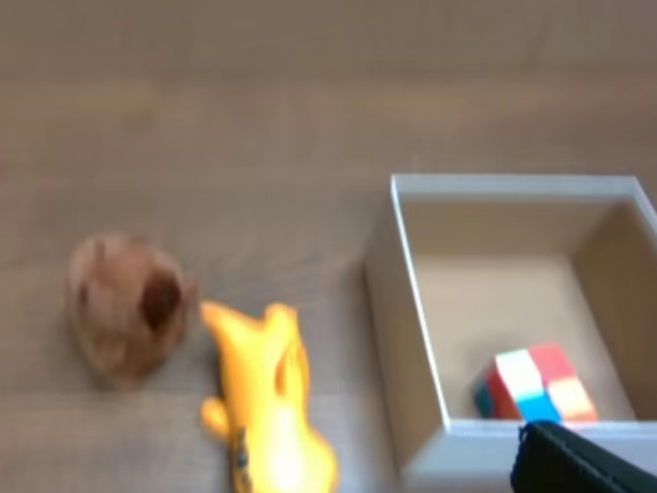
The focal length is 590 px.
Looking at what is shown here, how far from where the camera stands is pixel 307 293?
500 millimetres

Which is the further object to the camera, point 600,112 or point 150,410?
point 600,112

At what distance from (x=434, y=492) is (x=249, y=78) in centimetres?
45.6

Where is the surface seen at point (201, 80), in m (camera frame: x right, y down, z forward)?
(-0.144, -0.187, 0.642)

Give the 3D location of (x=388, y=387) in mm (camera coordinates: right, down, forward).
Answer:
(42, 104, 449)

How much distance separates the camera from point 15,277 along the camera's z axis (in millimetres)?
464

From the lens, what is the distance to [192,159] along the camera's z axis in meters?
0.57

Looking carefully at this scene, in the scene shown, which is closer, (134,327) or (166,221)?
(134,327)

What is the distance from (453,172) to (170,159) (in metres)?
0.28

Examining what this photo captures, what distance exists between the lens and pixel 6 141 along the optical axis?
0.55 metres

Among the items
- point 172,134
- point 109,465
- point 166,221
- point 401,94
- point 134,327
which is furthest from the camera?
point 401,94

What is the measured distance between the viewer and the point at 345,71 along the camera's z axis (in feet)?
2.20

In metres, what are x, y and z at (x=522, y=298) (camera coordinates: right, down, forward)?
(0.159, 0.044, 0.527)

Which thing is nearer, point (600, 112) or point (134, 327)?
point (134, 327)

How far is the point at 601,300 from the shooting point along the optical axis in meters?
0.52

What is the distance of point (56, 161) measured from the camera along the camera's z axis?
545mm

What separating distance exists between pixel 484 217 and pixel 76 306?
316mm

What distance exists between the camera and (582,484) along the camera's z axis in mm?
85

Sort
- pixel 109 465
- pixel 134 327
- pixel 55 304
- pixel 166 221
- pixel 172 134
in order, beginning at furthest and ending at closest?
pixel 172 134 → pixel 166 221 → pixel 55 304 → pixel 109 465 → pixel 134 327

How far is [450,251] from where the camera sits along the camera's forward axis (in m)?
0.52

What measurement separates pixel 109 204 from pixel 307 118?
0.758 ft

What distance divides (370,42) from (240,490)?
0.48 m

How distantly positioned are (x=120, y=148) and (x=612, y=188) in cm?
43.2
